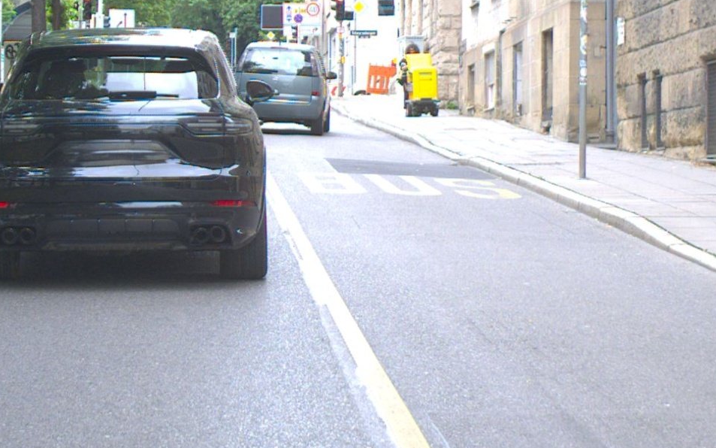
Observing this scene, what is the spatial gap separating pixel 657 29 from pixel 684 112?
8.40 ft

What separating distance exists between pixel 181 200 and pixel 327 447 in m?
5.46

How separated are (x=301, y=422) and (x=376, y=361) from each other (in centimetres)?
214

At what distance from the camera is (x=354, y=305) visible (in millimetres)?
15763

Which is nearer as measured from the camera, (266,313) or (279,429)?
(279,429)

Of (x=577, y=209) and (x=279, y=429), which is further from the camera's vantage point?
(x=577, y=209)

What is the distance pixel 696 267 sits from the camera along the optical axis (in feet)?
61.8

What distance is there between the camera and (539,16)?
49.0 metres

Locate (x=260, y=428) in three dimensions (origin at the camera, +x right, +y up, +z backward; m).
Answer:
(-0.41, -0.86, -10.89)

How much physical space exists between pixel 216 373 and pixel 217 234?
11.7ft

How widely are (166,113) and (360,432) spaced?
5405mm

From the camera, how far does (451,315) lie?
1524cm

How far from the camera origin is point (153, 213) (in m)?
15.7

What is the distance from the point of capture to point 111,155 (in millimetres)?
15776

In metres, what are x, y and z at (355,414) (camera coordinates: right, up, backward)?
(-0.01, -0.82, -11.27)

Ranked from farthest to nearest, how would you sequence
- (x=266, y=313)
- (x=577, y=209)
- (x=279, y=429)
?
1. (x=577, y=209)
2. (x=266, y=313)
3. (x=279, y=429)

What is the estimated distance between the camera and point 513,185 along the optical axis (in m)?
29.1

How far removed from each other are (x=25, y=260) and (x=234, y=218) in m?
1.46

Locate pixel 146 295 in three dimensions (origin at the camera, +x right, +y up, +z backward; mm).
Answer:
(-1328, -450, -16177)

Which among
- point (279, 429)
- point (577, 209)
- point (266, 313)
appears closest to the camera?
point (279, 429)

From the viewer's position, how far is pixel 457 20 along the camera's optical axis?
64930 mm

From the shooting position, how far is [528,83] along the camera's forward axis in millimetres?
49896
